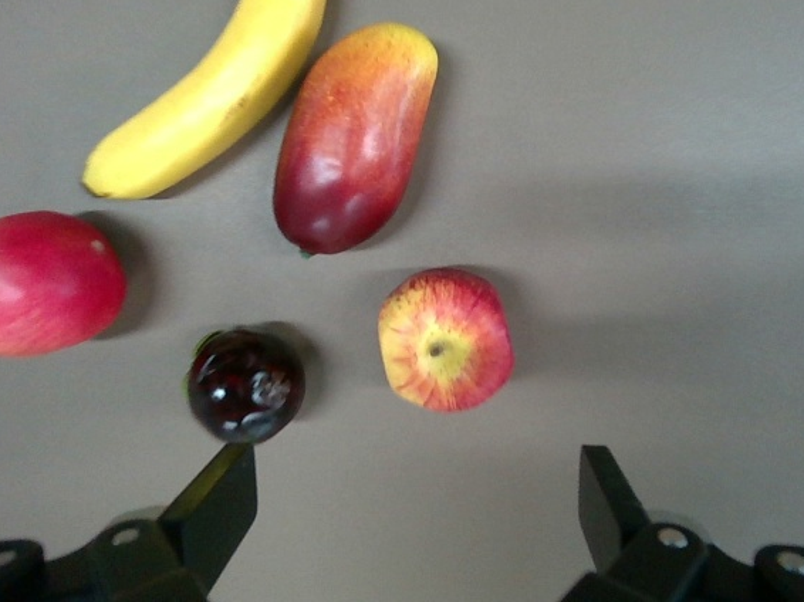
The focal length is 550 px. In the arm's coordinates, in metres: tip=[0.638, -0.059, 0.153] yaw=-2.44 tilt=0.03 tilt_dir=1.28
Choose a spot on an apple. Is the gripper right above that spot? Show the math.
Apple: at (442, 324)
Where the gripper would land: (435, 376)
Error right in the image ≈ 0.004 m
Error up in the image ≈ 0.025 m
Image right, in the arm's axes = (cos(yaw), sin(yaw)) = (cos(-2.44), sin(-2.44)) = (-0.764, -0.645)
Image up, in the arm's axes = (-sin(yaw), cos(yaw)) = (0.645, -0.764)
Move = error right × image right + error up × image up = 0.004 × (-0.764, -0.645) + 0.025 × (0.645, -0.764) = (0.013, -0.022) m
Goal = tip + move = (0.638, -0.059) + (0.013, -0.022) = (0.651, -0.081) m
Distance to move = √(0.013² + (-0.022)²) = 0.026 m
Lined up (within 0.02 m)? 0.026 ≥ 0.02, so no
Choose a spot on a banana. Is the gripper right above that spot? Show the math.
Banana: at (259, 54)
Where the gripper would land: (435, 376)
Error right in the image ≈ -0.083 m
Error up in the image ≈ 0.157 m
Image right, in the arm's axes = (cos(yaw), sin(yaw)) = (cos(-2.44), sin(-2.44)) = (-0.764, -0.645)
Image up, in the arm's axes = (-sin(yaw), cos(yaw)) = (0.645, -0.764)
Move = error right × image right + error up × image up = -0.083 × (-0.764, -0.645) + 0.157 × (0.645, -0.764) = (0.165, -0.066) m
Goal = tip + move = (0.638, -0.059) + (0.165, -0.066) = (0.803, -0.125) m
Distance to move = √(0.165² + (-0.066)²) = 0.178 m
Lined up (within 0.02 m)? 0.178 ≥ 0.02, so no
